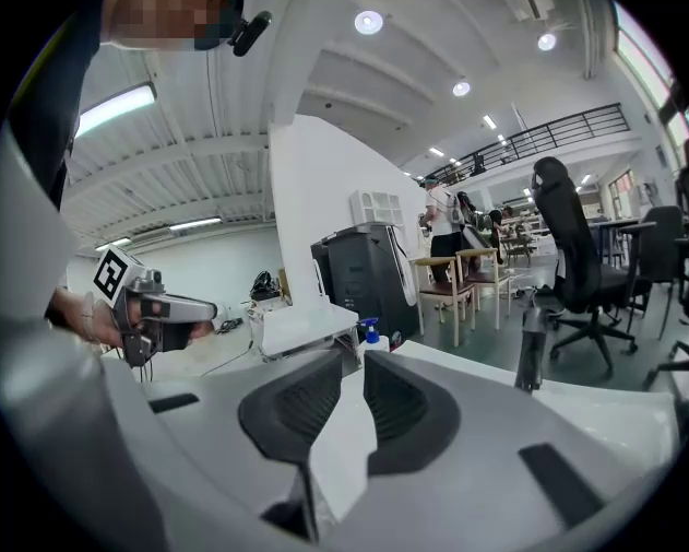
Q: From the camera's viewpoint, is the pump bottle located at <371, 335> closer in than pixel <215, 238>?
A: Yes
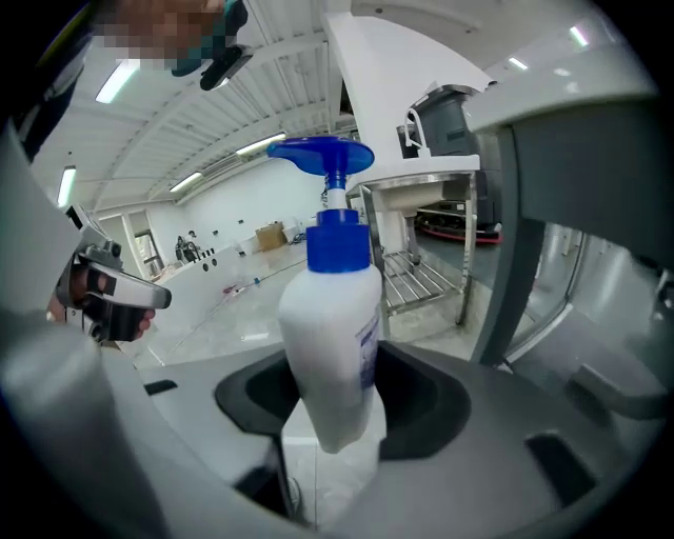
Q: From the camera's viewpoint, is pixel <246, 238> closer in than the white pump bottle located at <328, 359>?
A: No
